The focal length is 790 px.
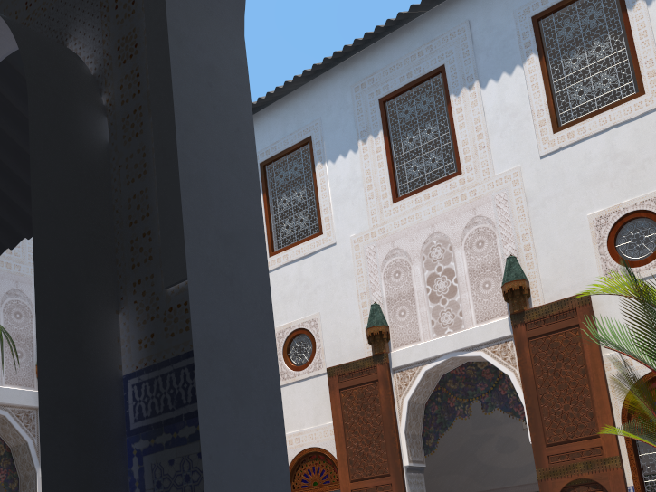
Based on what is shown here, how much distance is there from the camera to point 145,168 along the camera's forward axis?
1270 millimetres

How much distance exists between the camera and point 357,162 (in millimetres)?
7152

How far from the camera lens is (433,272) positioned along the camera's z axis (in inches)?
251

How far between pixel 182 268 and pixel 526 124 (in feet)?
17.8

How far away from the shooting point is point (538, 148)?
20.0 feet

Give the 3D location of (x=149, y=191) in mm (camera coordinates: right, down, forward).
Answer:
(-275, -83, 1249)

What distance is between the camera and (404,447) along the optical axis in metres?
6.12

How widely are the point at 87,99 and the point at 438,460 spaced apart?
7713 mm

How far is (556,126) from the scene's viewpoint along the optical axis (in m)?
6.08

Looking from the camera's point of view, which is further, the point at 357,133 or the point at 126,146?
the point at 357,133

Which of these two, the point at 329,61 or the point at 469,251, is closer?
the point at 469,251

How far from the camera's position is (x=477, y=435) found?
8.26m

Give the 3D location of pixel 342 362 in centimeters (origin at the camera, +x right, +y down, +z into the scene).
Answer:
(13, 98, 671)

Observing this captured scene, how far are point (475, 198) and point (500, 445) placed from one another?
3038 mm

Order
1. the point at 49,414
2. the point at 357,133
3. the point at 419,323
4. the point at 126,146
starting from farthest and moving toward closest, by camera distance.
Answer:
the point at 357,133
the point at 419,323
the point at 126,146
the point at 49,414

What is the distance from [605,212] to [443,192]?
1.32 m

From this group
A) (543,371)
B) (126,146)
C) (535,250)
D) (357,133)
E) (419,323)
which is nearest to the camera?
(126,146)

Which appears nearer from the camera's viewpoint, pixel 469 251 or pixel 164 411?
pixel 164 411

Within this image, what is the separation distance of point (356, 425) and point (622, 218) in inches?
98.8

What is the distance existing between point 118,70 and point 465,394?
526 centimetres

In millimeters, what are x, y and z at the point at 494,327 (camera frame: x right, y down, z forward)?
(1232, 604, 5913)

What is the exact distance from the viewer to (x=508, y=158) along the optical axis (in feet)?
20.5

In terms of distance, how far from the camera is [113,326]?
121 cm
